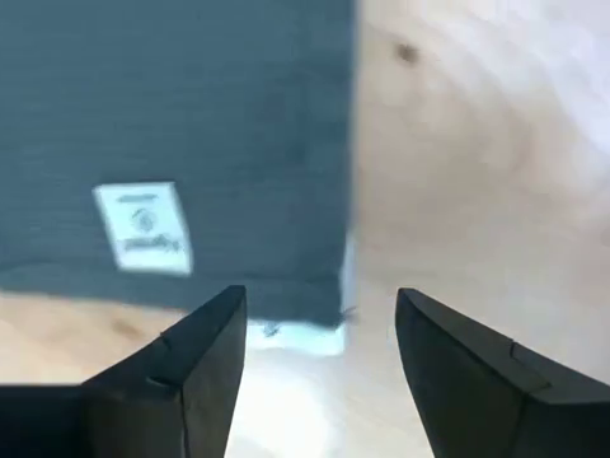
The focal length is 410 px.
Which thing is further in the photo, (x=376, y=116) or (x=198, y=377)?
(x=376, y=116)

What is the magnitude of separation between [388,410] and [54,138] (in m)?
0.145

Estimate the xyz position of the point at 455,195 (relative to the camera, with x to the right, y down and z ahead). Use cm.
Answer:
(4.1, -0.9, 11.5)

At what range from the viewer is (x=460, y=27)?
0.098m

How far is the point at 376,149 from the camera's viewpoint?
11.2 centimetres

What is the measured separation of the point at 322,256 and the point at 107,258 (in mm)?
72

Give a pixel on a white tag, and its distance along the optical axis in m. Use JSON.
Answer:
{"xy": [142, 228], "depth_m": 0.128}

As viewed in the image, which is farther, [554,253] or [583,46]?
[554,253]

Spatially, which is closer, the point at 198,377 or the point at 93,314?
the point at 198,377

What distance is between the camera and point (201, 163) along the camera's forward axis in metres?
0.117

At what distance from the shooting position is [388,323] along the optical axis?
13.5cm

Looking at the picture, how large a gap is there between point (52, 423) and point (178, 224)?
9.6 cm

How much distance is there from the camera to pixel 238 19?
101 mm

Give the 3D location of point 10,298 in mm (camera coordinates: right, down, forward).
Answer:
(-111, 26, 149)

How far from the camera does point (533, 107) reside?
0.342 feet

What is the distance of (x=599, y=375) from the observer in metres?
0.134

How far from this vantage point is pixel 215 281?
0.134 meters

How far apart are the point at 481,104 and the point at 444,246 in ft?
0.131
